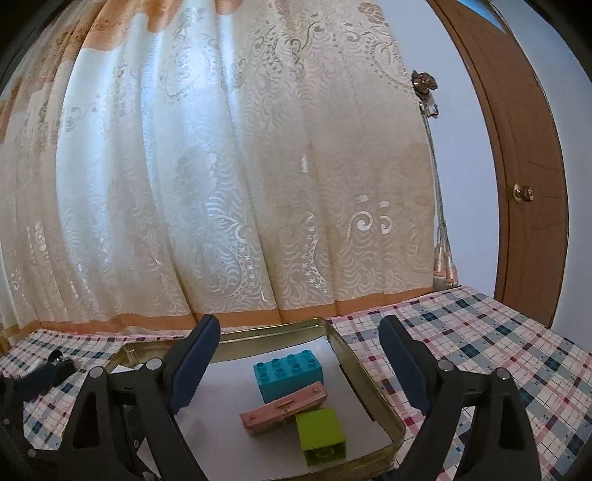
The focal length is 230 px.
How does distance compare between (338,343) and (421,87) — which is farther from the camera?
(421,87)

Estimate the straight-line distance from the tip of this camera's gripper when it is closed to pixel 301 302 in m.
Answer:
0.245

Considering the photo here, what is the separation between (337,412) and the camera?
177mm

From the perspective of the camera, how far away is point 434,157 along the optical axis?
384 millimetres

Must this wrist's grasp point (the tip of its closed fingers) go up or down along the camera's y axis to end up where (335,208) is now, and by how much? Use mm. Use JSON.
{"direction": "up", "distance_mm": 106}

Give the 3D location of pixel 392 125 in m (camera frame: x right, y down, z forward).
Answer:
(0.150, -0.206, 0.298)

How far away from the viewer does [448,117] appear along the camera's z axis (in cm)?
37.5

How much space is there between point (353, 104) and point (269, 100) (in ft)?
0.422

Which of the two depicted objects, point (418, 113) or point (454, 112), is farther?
point (454, 112)

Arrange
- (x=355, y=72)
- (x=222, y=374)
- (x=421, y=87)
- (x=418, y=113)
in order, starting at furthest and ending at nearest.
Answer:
(x=421, y=87) > (x=418, y=113) > (x=355, y=72) > (x=222, y=374)

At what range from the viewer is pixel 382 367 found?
0.772 feet

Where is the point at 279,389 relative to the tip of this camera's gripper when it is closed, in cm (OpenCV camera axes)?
(-2.0, 9.1, 6.0)

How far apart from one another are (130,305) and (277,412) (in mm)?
378

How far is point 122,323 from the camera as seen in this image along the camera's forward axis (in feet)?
1.183

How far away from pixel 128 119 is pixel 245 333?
398 mm

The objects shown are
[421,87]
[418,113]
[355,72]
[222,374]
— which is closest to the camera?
[222,374]

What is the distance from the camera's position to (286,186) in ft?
1.055

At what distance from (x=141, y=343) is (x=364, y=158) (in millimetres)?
417

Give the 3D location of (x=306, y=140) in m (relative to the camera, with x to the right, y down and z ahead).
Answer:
(0.011, -0.166, 0.300)

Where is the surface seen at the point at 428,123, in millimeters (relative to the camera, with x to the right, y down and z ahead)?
(281, -286, 373)

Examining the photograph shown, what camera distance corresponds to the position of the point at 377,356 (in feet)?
0.849

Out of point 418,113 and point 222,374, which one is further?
point 418,113

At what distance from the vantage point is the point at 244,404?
0.196 m

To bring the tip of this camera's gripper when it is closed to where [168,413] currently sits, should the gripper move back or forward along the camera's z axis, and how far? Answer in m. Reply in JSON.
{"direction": "back", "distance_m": 0.083}

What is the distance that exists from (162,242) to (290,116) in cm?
27.8

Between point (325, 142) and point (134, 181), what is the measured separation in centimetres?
30.4

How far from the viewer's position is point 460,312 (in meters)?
0.304
